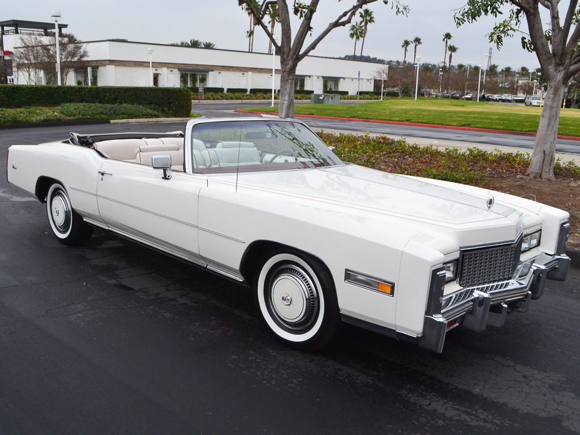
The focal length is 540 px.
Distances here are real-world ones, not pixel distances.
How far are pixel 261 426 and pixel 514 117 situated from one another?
31796mm

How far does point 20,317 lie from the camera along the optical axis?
423 cm

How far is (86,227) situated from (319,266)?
11.6 ft

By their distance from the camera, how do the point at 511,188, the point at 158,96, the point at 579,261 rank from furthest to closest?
the point at 158,96 > the point at 511,188 > the point at 579,261

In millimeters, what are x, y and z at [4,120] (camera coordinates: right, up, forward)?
(-11177, 3777, 21141)

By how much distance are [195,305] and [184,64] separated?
2280 inches

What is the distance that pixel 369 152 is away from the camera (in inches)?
469

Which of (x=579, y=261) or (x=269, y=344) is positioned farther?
(x=579, y=261)

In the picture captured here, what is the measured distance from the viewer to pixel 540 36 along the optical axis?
8875mm

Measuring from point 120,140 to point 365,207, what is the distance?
140 inches

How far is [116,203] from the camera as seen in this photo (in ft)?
16.8

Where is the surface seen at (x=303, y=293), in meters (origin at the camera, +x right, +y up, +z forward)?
(0.09, -0.51, 3.62)

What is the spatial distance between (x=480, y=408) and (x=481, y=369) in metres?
0.53

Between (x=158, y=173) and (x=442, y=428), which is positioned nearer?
(x=442, y=428)

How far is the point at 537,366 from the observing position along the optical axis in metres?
3.71

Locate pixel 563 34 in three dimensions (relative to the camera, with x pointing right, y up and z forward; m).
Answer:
(4.41, 2.94, 8.70)

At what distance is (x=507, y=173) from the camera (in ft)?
32.6

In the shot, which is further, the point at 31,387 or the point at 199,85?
the point at 199,85

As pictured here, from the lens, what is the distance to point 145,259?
580 centimetres

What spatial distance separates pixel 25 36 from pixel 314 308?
65451 millimetres

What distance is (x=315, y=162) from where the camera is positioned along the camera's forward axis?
195 inches

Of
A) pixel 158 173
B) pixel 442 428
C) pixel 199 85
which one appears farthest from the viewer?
pixel 199 85

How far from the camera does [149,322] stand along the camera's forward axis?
422 centimetres
